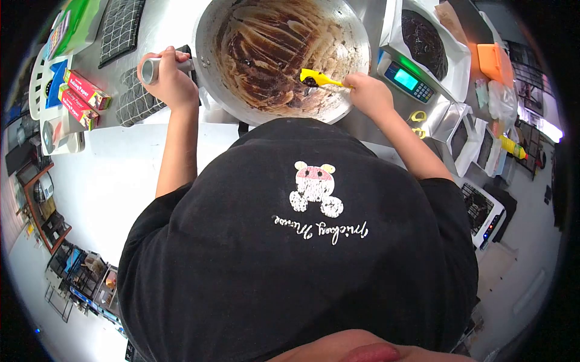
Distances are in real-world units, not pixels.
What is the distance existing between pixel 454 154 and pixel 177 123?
0.920 m

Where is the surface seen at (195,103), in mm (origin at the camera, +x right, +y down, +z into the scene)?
(-133, -123, 237)

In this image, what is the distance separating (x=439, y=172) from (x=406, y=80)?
31.4 cm

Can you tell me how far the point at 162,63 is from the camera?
0.157m

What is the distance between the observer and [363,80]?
0.930ft

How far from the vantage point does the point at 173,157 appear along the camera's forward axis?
0.260m

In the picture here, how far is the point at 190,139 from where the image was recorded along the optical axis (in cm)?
26.1

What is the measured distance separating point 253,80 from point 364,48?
0.269 m

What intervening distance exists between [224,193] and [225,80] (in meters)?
0.265

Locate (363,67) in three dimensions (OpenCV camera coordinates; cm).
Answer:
(18.2, -27.0, 33.4)

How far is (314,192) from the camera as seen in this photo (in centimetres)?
15.1

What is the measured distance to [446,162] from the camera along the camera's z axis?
20.58 inches

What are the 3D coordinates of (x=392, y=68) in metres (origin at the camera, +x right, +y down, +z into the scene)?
(0.289, -0.311, 0.358)

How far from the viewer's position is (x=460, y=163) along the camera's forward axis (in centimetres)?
50.3

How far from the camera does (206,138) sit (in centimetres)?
122.0

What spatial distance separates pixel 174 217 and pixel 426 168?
0.363 metres

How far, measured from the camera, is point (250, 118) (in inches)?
12.07
